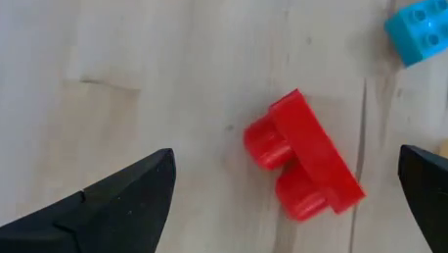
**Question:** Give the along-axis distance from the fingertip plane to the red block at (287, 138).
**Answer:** approx. 45 mm

